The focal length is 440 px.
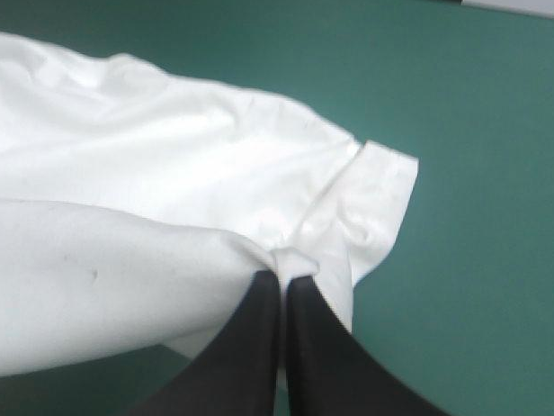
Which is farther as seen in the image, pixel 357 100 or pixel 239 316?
pixel 357 100

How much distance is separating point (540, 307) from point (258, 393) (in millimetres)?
275

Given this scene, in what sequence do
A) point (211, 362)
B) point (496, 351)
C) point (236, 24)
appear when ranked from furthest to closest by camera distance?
point (236, 24)
point (496, 351)
point (211, 362)

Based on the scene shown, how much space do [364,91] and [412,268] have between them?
5.16 inches

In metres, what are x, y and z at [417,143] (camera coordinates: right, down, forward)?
(0.099, -0.045, 0.312)

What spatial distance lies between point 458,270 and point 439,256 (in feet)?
0.047

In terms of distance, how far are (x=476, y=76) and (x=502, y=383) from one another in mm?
206

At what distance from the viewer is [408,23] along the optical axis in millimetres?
334

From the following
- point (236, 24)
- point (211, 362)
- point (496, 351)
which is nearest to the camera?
point (211, 362)

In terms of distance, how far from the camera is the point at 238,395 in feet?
0.220

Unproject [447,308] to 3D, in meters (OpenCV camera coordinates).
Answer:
(0.108, 0.063, 0.287)

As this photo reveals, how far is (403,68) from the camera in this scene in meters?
0.326

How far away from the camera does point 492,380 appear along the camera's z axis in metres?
0.277

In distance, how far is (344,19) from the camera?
0.338m

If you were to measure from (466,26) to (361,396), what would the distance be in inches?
13.29

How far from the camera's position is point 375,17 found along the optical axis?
33.7 cm

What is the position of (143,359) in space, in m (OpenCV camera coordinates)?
(-0.086, 0.097, 0.292)

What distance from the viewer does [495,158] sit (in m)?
0.306

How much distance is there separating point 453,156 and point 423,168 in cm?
2.3

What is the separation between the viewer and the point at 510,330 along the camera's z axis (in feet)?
0.925

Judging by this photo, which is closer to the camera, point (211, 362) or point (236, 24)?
point (211, 362)

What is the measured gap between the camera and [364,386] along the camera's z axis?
0.070 metres

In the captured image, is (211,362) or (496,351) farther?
(496,351)
